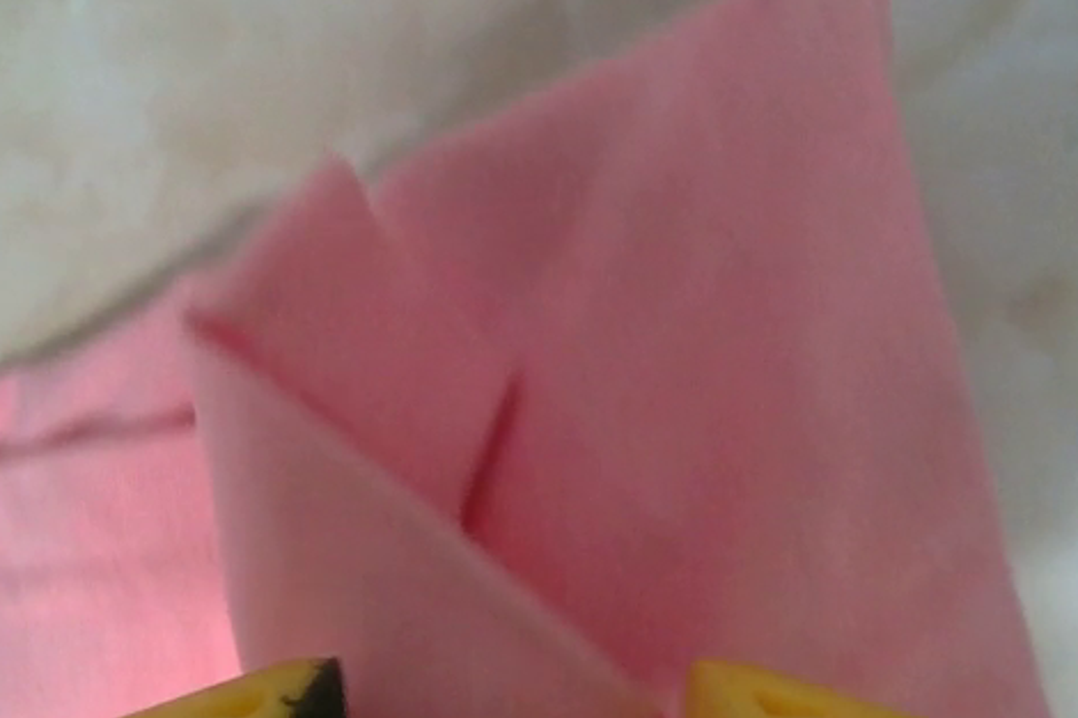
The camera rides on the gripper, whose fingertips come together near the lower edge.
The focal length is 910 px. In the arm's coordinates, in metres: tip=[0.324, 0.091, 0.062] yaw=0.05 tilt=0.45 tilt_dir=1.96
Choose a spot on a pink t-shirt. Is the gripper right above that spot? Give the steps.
Pink t-shirt: at (691, 400)
Spot straight below the gripper: (518, 690)
Error right in the image ≈ 0.019 m
Error up in the image ≈ 0.029 m
Image right, in the arm's axes = (cos(yaw), sin(yaw)) = (cos(0.05), sin(0.05)) = (0.999, 0.050)
Image up, in the arm's axes = (-sin(yaw), cos(yaw)) = (-0.050, 0.999)
Move = error right · image right + error up · image up = 0.019 · (0.999, 0.050) + 0.029 · (-0.050, 0.999) = (0.018, 0.030) m
New position = tip + move = (0.324, 0.091) + (0.018, 0.030) = (0.342, 0.121) m
Distance to move = √(0.018² + 0.030²) = 0.035 m
Lined up (within 0.02 m)? 0.035 ≥ 0.02, so no
